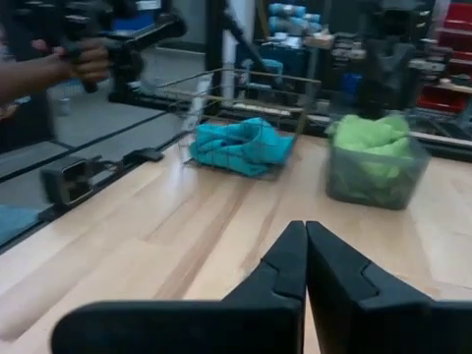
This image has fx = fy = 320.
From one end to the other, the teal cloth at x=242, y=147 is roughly 0.150 metres.
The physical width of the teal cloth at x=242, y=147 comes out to 0.083 metres.
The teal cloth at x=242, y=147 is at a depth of 0.483 metres.
